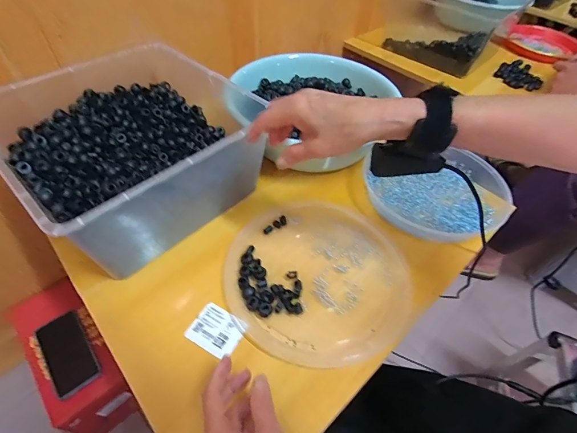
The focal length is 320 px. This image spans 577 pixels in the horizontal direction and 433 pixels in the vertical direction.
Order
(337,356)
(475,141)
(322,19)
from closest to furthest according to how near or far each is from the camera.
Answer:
(475,141) < (337,356) < (322,19)

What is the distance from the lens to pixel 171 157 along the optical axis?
521 millimetres

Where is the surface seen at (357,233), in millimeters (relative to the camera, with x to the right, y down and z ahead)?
(101, 25, 473)

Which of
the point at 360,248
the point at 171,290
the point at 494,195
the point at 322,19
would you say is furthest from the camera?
the point at 322,19

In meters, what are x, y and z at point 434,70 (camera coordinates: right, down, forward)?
(0.368, -0.370, 0.817)

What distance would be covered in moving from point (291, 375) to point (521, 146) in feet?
1.032

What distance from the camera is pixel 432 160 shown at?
332mm

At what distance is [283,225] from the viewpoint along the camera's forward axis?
480 mm

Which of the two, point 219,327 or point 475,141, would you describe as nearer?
point 475,141

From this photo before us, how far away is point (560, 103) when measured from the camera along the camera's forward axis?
0.845 feet

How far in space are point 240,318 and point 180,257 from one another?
12.8cm

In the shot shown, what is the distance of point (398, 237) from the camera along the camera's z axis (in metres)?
0.475

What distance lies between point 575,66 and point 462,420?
79.1 cm

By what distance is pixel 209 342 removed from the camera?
371 mm

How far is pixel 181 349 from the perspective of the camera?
368mm

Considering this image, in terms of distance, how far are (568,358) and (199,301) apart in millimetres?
631

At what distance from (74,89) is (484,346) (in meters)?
1.085

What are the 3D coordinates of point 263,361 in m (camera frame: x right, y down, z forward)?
(-0.028, 0.162, 0.360)

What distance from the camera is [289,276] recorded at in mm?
423

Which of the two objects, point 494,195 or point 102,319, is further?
point 494,195

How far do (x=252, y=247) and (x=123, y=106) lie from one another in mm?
322

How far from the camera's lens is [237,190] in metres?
0.500

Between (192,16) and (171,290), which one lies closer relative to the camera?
(171,290)
